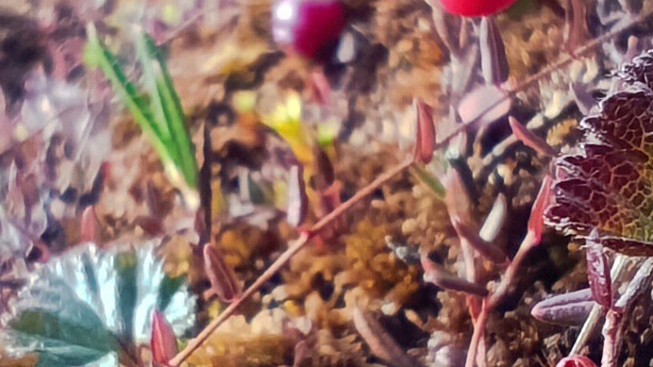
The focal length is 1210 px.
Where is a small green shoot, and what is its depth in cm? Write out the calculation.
Position in the image: (151, 104)
Edge pixels: (92, 28), (196, 190)
Size in pixels = sqrt((196 - 92)**2 + (190 - 28)**2) = 193 px
Real size ~ 2.1 cm
Depth = focal length * real size / size in pixels = 1210 * 2.1 / 193 = 13.2 cm
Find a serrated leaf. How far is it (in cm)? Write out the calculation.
Position in the image: (93, 310)
Edge pixels: (3, 342), (183, 280)
Size in pixels = sqrt((183 - 3)**2 + (342 - 280)**2) = 190 px
Real size ~ 1.8 cm
Depth = focal length * real size / size in pixels = 1210 * 1.8 / 190 = 11.5 cm
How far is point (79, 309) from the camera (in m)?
0.11
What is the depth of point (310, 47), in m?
0.16
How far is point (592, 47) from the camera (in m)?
0.12
